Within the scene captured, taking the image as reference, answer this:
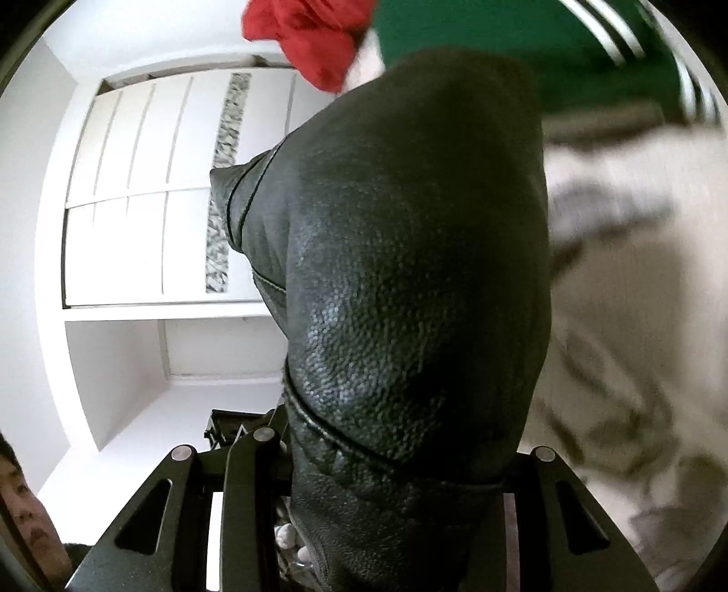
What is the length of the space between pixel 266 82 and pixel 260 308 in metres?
1.441

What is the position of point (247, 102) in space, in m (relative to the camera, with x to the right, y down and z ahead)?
(-0.693, -1.245, 1.251)

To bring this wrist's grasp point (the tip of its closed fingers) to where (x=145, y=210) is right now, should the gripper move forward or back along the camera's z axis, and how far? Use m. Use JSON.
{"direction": "forward", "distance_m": 1.083}

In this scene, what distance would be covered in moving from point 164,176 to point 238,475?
179.8 cm

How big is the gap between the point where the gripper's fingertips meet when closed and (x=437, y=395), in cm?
7.9

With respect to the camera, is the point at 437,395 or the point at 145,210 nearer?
the point at 437,395

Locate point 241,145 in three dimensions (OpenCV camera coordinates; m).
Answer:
(-0.697, -0.942, 1.309)

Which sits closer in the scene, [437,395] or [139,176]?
[437,395]

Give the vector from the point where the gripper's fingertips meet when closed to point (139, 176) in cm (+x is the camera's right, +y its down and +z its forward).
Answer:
(-133.8, -83.0, 101.1)

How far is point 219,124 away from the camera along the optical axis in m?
1.236

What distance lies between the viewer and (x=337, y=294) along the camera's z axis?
2.43 inches

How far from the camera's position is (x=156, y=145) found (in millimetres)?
1132

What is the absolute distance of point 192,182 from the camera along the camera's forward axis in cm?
127.4

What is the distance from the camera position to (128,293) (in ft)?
4.171

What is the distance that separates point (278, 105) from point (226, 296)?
1194 millimetres

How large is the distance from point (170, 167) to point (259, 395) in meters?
2.191

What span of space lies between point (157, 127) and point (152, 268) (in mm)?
897

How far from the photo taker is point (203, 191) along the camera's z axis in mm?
1316

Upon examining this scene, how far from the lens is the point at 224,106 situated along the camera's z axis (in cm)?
121.1

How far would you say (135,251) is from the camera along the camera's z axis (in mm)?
1243

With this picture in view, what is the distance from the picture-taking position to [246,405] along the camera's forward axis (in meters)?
2.420

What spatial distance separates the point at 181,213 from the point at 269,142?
2.125ft

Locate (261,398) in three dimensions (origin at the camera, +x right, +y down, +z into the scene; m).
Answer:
(-1.005, 0.874, 2.572)
